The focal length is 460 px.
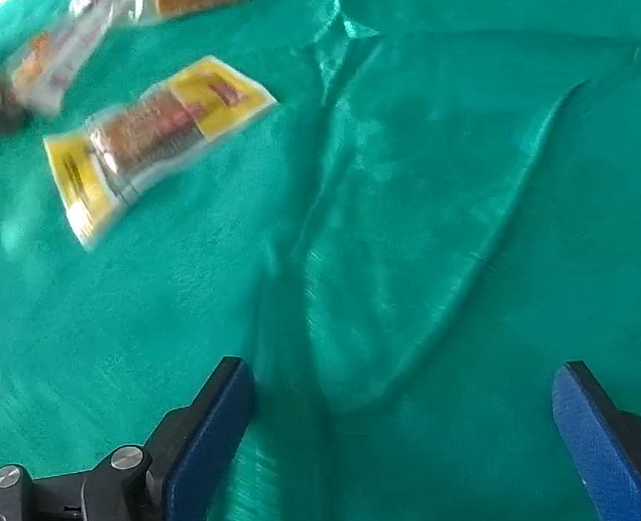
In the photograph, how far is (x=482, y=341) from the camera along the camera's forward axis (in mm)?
121

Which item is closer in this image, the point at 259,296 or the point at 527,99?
the point at 259,296

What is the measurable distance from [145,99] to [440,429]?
195 mm

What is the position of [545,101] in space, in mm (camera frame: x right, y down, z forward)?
(92, -67, 166)

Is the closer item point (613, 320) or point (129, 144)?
point (613, 320)

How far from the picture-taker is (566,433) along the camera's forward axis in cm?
9.5

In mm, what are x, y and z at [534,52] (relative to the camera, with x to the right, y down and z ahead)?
(99, -100, 185)

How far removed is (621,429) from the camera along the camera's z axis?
0.238 feet

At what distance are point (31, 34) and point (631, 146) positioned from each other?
0.47 meters

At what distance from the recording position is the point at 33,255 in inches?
6.78

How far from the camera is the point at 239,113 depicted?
0.627ft

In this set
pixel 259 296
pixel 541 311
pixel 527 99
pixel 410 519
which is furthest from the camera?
pixel 527 99

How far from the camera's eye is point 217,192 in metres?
0.17

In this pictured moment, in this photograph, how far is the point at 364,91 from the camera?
185 mm

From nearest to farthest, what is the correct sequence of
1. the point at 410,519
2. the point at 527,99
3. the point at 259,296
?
1. the point at 410,519
2. the point at 259,296
3. the point at 527,99

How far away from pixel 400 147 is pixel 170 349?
0.11 m

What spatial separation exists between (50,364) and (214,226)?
81 mm

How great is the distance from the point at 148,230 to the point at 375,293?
90 mm

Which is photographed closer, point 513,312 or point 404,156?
point 513,312

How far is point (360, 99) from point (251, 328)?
106 millimetres

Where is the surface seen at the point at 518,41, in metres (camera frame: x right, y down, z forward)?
(0.094, -0.109, 0.191)

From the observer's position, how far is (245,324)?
0.453 feet

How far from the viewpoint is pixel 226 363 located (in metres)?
0.12
